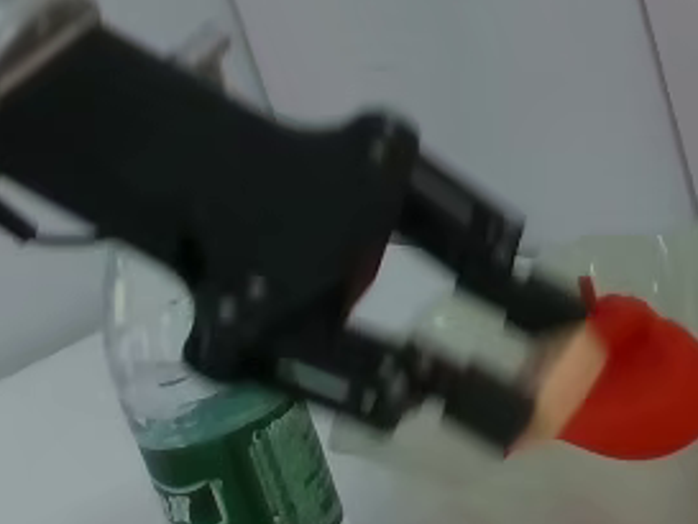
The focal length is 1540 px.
less depth (the point at (543, 8) vs the point at (625, 463)): point at (625, 463)
the orange @ (655, 382) depth value (meters): 0.532
the point at (83, 85) distance to camera (meters): 0.401
farther object (the point at (190, 200) | the point at (34, 517)): point at (34, 517)
